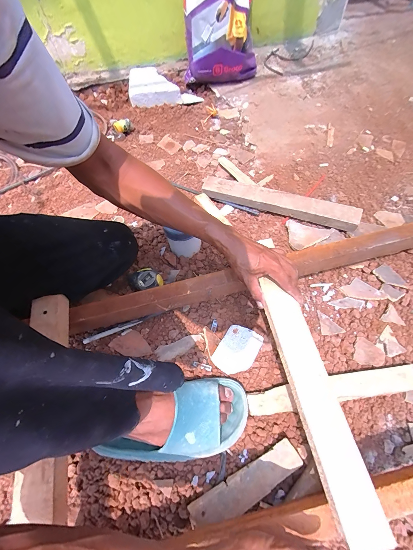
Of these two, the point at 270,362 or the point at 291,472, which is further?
the point at 270,362

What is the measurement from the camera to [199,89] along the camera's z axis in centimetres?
115.2

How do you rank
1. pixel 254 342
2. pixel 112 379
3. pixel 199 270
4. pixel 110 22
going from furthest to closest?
pixel 110 22 > pixel 199 270 > pixel 254 342 > pixel 112 379

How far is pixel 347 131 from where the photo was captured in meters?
0.867

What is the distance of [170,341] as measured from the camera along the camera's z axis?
55.7 cm

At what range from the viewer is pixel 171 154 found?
3.078ft

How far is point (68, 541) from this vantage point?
233 millimetres

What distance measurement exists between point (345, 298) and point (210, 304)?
0.327 meters

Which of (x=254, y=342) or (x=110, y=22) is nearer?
(x=254, y=342)

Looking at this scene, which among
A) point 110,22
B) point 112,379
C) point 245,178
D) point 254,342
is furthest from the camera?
point 110,22

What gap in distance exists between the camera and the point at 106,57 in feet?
3.838

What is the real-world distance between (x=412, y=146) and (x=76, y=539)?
122.5 centimetres

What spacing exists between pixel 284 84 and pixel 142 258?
3.515 feet

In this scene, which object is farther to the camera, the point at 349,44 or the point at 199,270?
the point at 349,44

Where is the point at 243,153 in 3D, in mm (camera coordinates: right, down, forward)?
(137, -455, 904)

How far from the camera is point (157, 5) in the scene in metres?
1.073

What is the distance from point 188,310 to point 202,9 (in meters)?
1.156

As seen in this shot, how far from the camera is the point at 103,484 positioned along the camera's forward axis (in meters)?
0.424

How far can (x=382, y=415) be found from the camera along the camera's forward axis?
46.1cm

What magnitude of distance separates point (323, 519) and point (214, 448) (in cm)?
17.0

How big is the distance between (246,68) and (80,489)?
4.864 ft

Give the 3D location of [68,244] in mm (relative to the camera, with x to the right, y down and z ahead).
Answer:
(-264, -58, 460)

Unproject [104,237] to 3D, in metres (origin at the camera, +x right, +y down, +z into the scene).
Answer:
(-0.207, -0.076, 0.490)
